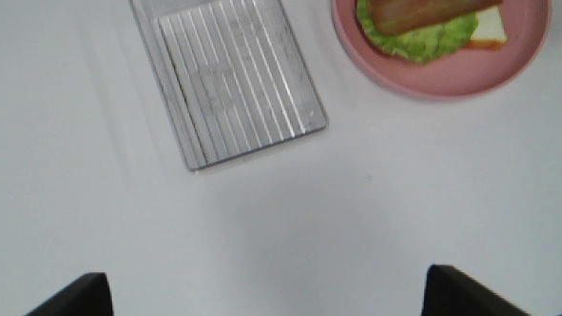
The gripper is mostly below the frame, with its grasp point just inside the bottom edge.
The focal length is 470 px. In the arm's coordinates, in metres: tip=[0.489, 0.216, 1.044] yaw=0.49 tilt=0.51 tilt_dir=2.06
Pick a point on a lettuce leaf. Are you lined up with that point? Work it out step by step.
Lettuce leaf: pixel (426, 44)
Where the gripper would land: (256, 263)
Gap right in the picture ≈ 0.156 m
Gap up in the picture ≈ 0.208 m
Picture right, in the arm's axes = (cos(yaw), sin(yaw)) = (cos(0.49), sin(0.49)) = (0.882, 0.471)
Picture up, in the arm's axes = (-sin(yaw), cos(yaw)) = (-0.471, 0.882)
Move = gap right · picture right + gap up · picture up = 0.156 · (0.882, 0.471) + 0.208 · (-0.471, 0.882) = (0.040, 0.257) m
Goal = tip + move = (0.489, 0.216) + (0.040, 0.257) = (0.529, 0.473) m
Length of the move = √(0.040² + 0.257²) = 0.260 m
Lined up (within 0.02 m)? 0.260 ≥ 0.02, so no
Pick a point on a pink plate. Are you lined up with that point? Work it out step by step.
Pink plate: pixel (469, 72)
Where the gripper would land: (256, 263)
Gap right in the picture ≈ 0.204 m
Gap up in the picture ≈ 0.188 m
Picture right, in the arm's axes = (cos(yaw), sin(yaw)) = (cos(0.49), sin(0.49)) = (0.882, 0.471)
Picture up, in the arm's axes = (-sin(yaw), cos(yaw)) = (-0.471, 0.882)
Move = gap right · picture right + gap up · picture up = 0.204 · (0.882, 0.471) + 0.188 · (-0.471, 0.882) = (0.091, 0.262) m
Goal = tip + move = (0.489, 0.216) + (0.091, 0.262) = (0.580, 0.478) m
Length of the move = √(0.091² + 0.262²) = 0.277 m
Lined up (within 0.02 m)? 0.277 ≥ 0.02, so no
